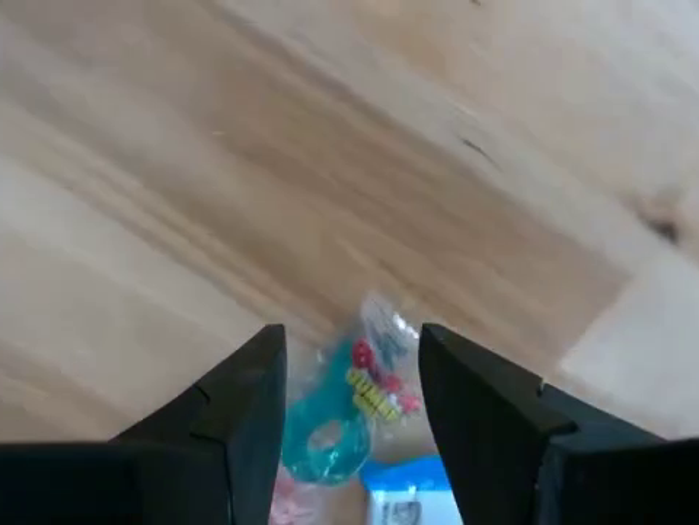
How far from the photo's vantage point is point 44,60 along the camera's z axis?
0.109 metres

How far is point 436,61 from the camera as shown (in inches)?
4.61

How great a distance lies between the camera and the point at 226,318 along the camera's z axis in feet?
0.436

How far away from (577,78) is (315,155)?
2.66 inches

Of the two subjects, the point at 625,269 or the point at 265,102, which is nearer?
the point at 265,102

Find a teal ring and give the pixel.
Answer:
(350, 401)

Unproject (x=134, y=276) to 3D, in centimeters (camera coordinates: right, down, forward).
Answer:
(-6.0, 0.4, 12.7)

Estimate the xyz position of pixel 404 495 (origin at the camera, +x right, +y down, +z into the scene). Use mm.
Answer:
(16, 70, 143)

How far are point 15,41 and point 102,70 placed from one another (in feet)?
0.071

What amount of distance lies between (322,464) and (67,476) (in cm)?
11.3

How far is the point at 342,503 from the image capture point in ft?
0.508

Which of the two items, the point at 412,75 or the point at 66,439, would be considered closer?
the point at 412,75

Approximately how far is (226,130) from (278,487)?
11.2cm

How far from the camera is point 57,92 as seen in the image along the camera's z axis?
11.2 centimetres

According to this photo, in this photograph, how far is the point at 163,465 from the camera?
0.127ft

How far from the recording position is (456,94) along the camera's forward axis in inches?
4.71

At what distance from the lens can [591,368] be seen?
0.480ft
